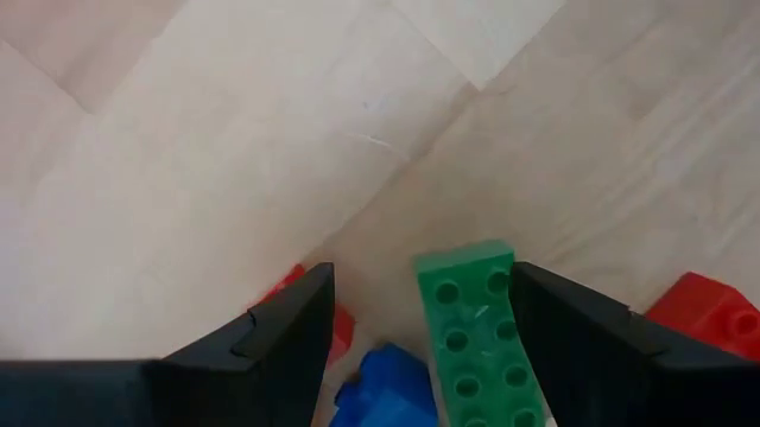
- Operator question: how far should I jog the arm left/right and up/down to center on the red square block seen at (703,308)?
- You'd go 0.098 m right and 0.017 m down.
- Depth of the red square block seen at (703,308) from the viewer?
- It's about 0.128 m away.
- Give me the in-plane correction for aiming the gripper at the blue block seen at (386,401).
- Shift 0.009 m left and 0.044 m down.
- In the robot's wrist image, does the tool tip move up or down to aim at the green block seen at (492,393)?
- Looks like down.
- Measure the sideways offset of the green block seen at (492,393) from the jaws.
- My estimate is 0.027 m right.
